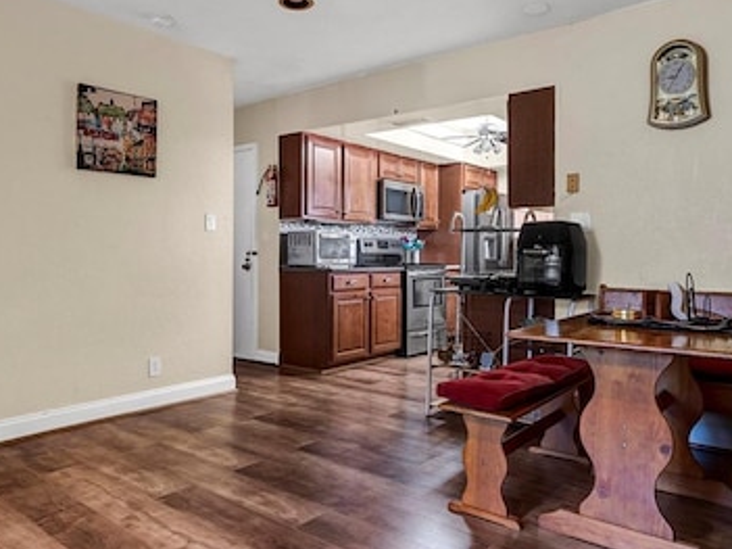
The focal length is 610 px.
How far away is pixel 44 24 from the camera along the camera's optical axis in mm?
3313

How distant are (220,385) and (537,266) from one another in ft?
7.66

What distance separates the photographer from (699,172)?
3440 mm

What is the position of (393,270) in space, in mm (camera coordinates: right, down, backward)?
(247, -45, -5875)

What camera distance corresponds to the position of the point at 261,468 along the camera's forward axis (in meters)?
2.88

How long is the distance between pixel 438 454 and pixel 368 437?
1.45 feet

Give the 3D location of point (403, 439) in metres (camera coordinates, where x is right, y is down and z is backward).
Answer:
(0.20, 0.89, -3.34)

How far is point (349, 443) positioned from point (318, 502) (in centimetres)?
77

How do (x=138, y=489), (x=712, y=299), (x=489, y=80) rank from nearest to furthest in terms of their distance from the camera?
(x=138, y=489) → (x=712, y=299) → (x=489, y=80)

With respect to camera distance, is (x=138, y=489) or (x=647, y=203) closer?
(x=138, y=489)

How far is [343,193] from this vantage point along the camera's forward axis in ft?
18.3

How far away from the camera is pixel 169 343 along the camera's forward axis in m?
4.05

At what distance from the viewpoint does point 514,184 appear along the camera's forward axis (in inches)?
164

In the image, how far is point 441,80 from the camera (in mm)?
4480

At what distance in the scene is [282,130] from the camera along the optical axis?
5487 millimetres

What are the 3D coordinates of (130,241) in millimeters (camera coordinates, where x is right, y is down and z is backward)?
(-1500, -213, -3785)

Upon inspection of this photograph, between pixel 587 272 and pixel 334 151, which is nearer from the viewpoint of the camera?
pixel 587 272

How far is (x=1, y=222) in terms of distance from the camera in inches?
124

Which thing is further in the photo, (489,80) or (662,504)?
(489,80)

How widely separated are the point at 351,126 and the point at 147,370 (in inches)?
104

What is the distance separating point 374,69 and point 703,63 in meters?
2.32

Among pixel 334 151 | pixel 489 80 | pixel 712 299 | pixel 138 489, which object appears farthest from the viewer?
pixel 334 151

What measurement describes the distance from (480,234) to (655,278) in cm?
137
